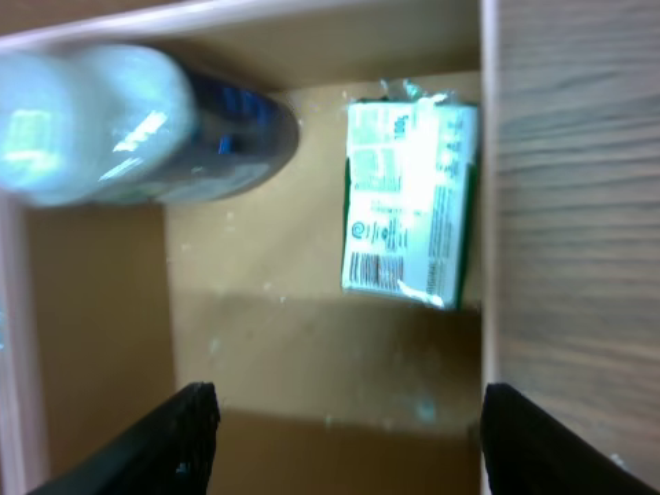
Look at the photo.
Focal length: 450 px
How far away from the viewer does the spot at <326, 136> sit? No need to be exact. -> 24 cm, roughly.
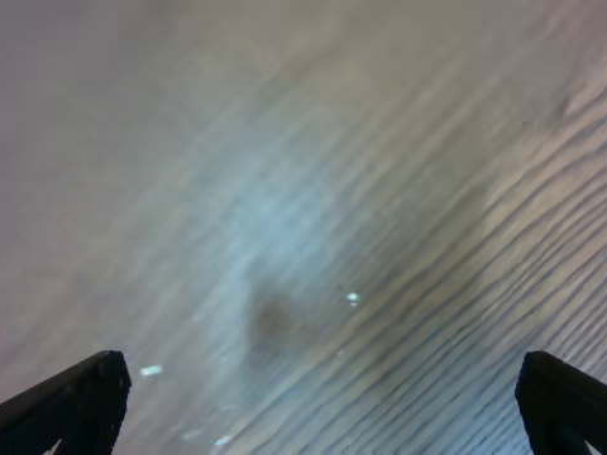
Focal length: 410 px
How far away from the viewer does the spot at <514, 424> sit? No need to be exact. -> 21 cm, roughly.
